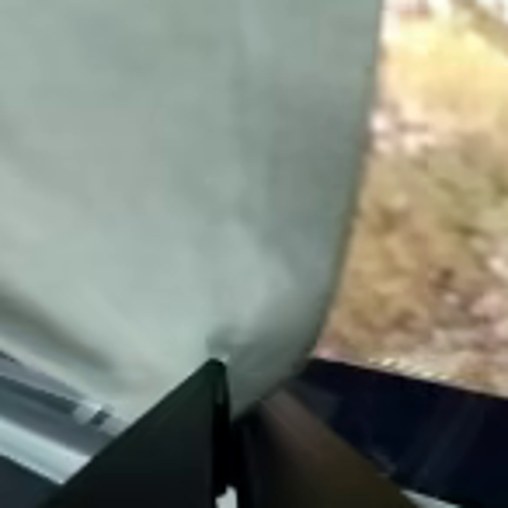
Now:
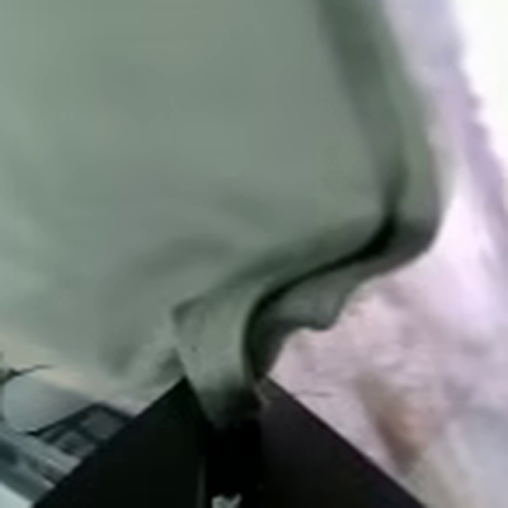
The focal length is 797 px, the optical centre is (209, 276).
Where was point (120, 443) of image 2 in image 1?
on the gripper
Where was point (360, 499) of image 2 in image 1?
on the gripper
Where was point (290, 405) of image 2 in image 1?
on the gripper
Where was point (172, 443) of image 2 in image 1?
on the gripper
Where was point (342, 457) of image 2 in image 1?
on the gripper
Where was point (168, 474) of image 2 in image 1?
on the gripper
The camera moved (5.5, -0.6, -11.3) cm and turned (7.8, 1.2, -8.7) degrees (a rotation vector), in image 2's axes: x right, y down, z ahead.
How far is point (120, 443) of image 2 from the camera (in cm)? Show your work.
In image 1: it moves with the camera, so can't triangulate
Depth ≈ 12.0 cm
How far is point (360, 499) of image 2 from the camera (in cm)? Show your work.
In image 1: it moves with the camera, so can't triangulate
Depth ≈ 10.4 cm
